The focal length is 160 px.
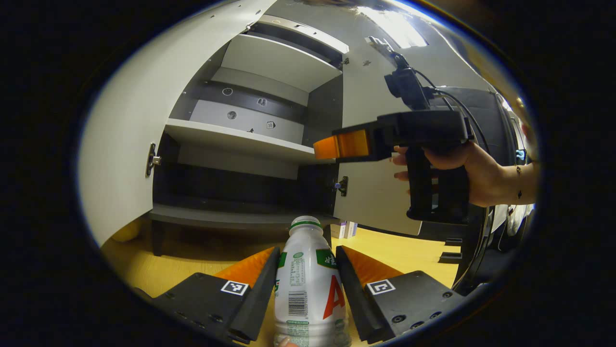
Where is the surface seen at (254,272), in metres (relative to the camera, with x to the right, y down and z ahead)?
(-0.038, 0.079, 0.087)

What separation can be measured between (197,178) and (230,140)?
26.1 centimetres

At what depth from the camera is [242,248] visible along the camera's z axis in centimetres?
36.2

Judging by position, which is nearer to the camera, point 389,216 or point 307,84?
point 389,216

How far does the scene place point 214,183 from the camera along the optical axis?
468 millimetres

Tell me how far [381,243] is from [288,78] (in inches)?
33.78

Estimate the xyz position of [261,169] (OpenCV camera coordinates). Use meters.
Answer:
(-0.166, -0.028, 0.548)

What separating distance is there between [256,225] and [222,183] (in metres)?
0.299

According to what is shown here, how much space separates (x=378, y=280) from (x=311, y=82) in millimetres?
774

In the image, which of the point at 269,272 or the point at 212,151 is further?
the point at 212,151

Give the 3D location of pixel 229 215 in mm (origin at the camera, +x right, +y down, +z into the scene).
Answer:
(-167, 96, 294)

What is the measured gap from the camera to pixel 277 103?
58.7cm

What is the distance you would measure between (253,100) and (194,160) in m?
0.349

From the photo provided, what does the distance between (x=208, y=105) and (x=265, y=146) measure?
36.3cm

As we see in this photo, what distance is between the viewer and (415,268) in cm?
24.5

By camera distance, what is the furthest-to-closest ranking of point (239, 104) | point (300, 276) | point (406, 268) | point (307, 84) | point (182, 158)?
point (307, 84) > point (239, 104) > point (182, 158) > point (406, 268) > point (300, 276)

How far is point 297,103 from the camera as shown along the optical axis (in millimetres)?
642

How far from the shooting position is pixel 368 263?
0.093 meters

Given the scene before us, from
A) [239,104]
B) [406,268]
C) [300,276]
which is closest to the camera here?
[300,276]

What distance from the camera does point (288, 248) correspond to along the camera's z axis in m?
0.120

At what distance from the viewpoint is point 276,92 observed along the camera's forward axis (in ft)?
1.903

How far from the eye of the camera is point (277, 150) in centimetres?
38.8

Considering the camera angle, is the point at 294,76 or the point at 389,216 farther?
the point at 294,76
